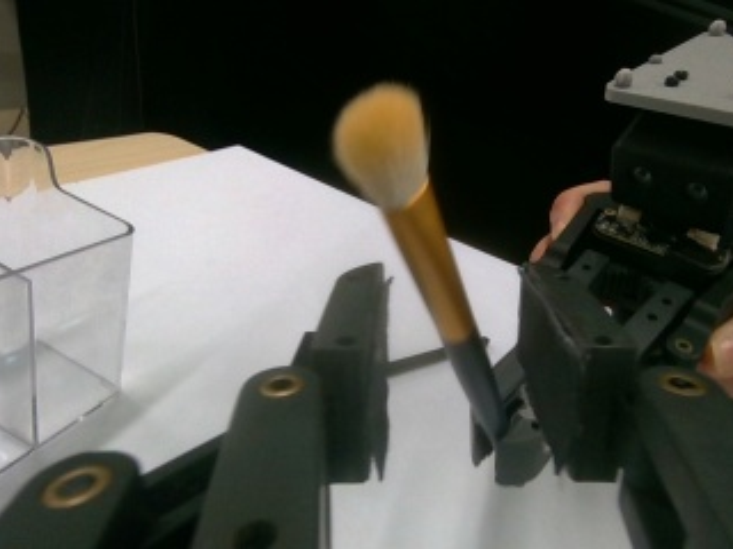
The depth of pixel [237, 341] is 288 mm.
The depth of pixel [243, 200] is 444 mm.
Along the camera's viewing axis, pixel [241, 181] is 478 mm out.
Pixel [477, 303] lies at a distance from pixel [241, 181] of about 247 mm.
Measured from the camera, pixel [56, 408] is 203 mm away.
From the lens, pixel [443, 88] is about 1002 mm away.
